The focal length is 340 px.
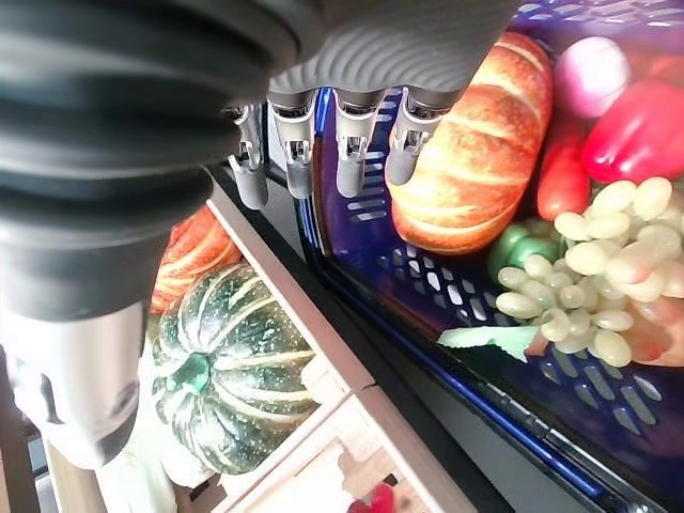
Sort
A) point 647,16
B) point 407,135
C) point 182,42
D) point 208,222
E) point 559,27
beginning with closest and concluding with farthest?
point 182,42 → point 407,135 → point 647,16 → point 559,27 → point 208,222

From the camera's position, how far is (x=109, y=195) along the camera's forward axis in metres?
0.046

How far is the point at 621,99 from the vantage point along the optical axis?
0.249m

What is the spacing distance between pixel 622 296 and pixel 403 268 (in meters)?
0.190

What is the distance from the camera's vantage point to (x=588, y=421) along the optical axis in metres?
0.243

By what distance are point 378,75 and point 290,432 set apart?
0.306 m

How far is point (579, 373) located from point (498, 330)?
3.68 inches

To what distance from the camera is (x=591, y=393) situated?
26.0cm

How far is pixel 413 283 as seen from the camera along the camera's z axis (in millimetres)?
367

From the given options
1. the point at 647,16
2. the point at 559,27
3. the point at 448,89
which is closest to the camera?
the point at 448,89

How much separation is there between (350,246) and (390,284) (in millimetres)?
70

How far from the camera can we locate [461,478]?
0.255 meters

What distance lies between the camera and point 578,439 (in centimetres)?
22.9

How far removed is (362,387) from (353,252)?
0.556ft

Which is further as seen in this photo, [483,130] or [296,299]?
[296,299]

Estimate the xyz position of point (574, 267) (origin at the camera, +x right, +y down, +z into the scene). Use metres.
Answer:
(0.188, -0.005, 0.257)

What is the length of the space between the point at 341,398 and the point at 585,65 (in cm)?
32.1

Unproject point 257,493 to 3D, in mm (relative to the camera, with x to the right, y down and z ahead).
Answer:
(-57, 180, 279)

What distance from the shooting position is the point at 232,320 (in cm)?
32.1

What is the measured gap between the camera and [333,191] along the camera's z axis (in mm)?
383

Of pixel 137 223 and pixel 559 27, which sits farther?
pixel 559 27

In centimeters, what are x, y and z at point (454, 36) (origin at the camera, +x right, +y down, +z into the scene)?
(2.9, -5.4, 7.7)

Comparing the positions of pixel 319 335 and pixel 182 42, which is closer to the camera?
pixel 182 42
